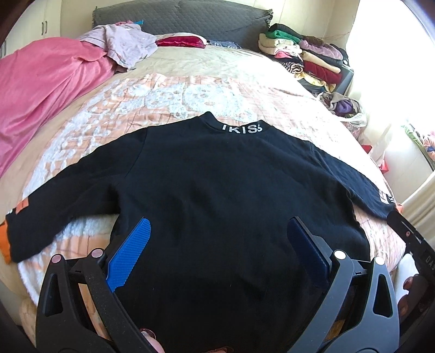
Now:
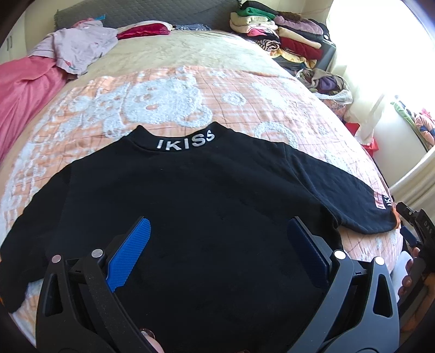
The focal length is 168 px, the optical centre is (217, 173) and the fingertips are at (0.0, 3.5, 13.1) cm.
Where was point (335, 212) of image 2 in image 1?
[348, 188]
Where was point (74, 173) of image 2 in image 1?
[150, 135]
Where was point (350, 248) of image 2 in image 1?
[361, 222]
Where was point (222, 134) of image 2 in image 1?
[267, 128]
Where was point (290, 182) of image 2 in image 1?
[315, 165]
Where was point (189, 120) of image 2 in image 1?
[240, 117]
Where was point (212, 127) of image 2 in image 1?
[260, 122]
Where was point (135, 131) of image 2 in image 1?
[205, 114]
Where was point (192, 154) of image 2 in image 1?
[248, 137]
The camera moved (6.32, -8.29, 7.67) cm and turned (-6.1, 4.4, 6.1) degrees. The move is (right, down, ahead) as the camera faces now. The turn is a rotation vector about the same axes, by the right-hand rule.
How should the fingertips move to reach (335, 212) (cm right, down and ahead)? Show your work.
In image 1: (348, 188)
Lens distortion: too large to triangulate
Estimated depth ≈ 19.6 cm
Right of the camera ≈ 17.2 cm
Down from the camera ≈ 5.7 cm
From the fingertips = (right, down, depth) − fingertips = (17.2, 5.7, 19.6) − (0.0, 3.5, 13.1) = (17.2, 2.2, 6.5) cm
Is that point where the fingertips would close? no
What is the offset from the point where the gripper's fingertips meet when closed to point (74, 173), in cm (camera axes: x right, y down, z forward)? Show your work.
In image 1: (150, 135)
Lens distortion: too large to triangulate
Estimated depth ≈ 17.9 cm
Right of the camera ≈ -20.9 cm
Down from the camera ≈ 0.0 cm
From the fingertips = (right, down, depth) − fingertips = (-20.9, 0.0, 17.9) − (0.0, 3.5, 13.1) = (-20.9, -3.5, 4.8) cm
Is that point where the fingertips would close? no
